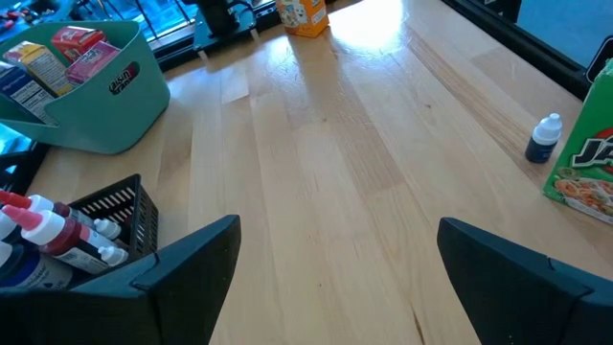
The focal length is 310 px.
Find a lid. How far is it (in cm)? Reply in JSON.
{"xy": [41, 224], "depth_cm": 25.9}
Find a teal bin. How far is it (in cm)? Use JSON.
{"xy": [107, 111], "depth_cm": 41.7}
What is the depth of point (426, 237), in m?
0.260
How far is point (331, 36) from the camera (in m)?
0.505
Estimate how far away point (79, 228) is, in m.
0.282
